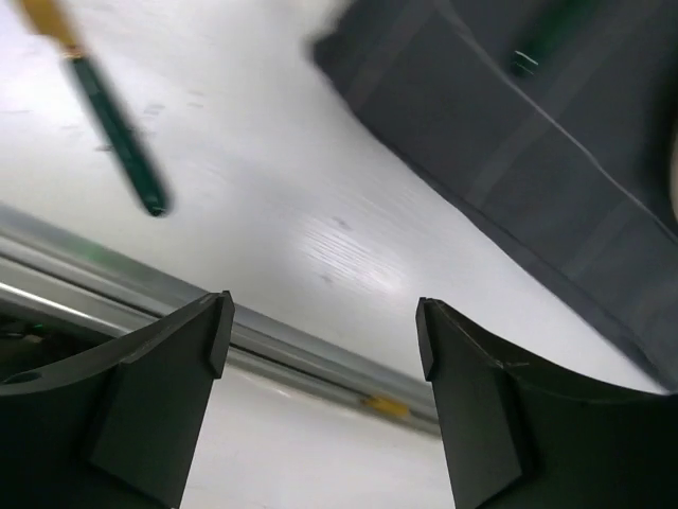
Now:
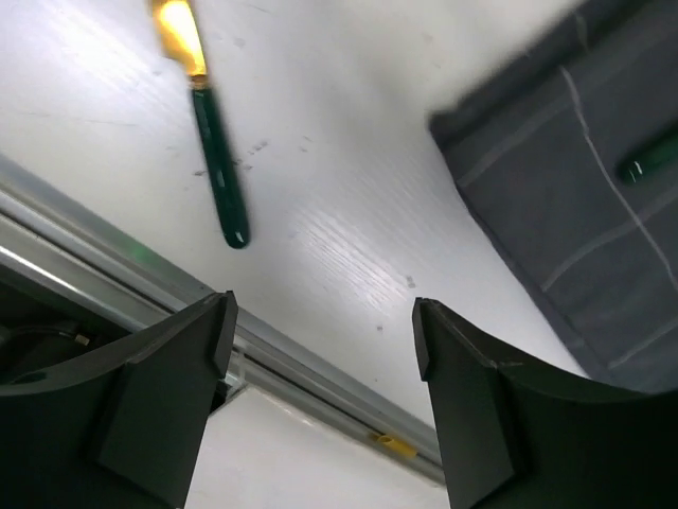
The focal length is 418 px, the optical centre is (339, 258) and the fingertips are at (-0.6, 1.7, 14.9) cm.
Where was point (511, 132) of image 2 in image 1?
[386, 44]
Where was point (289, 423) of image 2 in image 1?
[269, 398]
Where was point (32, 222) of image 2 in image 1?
out of view
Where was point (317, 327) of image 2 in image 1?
[265, 289]
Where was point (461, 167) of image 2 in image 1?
[349, 89]
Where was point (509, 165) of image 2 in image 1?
[396, 79]
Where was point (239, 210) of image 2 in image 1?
[153, 179]
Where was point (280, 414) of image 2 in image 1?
[257, 390]
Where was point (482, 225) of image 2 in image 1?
[391, 148]
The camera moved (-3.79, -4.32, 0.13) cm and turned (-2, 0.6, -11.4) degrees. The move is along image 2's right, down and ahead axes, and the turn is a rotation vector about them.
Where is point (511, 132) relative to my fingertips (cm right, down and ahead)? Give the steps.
Match in image 1: (386, 44)
Lens distortion: small
Without the rotation = (386, 44) rotated by (2, -0.6, 11.4) degrees = (426, 39)
Parallax in y = 39 - 132 = -93 px
Pixels from centre = 39 - 258 = -219 px
Depth = (focal length * move down - pixels from centre * move ahead) / parallax = (418 * (-4.32) - (-219) * 0.13) / (-93) = (-1805.76 - (-28.47)) / (-93) = -1777.29 / (-93) = 19.1 cm
Right of the camera = (x - centre x) * depth / focal length = (511 - 339) * 19.1 / 418 = 7.9 cm
Down from the camera = (y - centre y) * depth / focal length = (132 - 258) * 19.1 / 418 = -5.8 cm
From the fingertips = (right, down, depth) - fingertips = (7.9, -5.8, 19.1) - (-0.6, 1.7, 14.9) = (8.5, -7.5, 4.2) cm
Between the fingers? no
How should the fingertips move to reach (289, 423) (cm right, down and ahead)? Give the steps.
Match in image 1: (269, 398)
Lens distortion: small
Without the rotation = (269, 398) rotated by (2, -0.6, 11.4) degrees = (241, 366)
Parallax in y = 366 - 423 = -57 px
Pixels from centre = 366 - 258 = 108 px
Depth = (focal length * move down - pixels from centre * move ahead) / parallax = (418 * (-4.32) - 108 * 0.13) / (-57) = (-1805.76 - 14.04) / (-57) = -1819.8 / (-57) = 31.9 cm
Right of the camera = (x - centre x) * depth / focal length = (289 - 339) * 31.9 / 418 = -3.8 cm
Down from the camera = (y - centre y) * depth / focal length = (423 - 258) * 31.9 / 418 = 12.6 cm
From the fingertips = (right, down, depth) - fingertips = (-3.8, 12.6, 31.9) - (-0.6, 1.7, 14.9) = (-3.2, 10.9, 17.0) cm
Between the fingers? no
